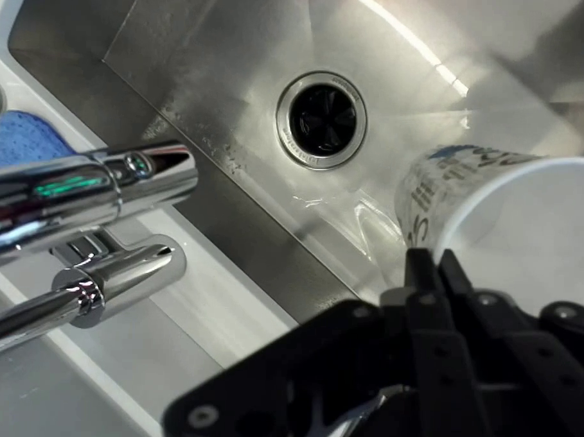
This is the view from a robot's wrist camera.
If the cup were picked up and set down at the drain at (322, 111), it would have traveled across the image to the left.
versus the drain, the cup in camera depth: closer
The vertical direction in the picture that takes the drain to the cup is down.
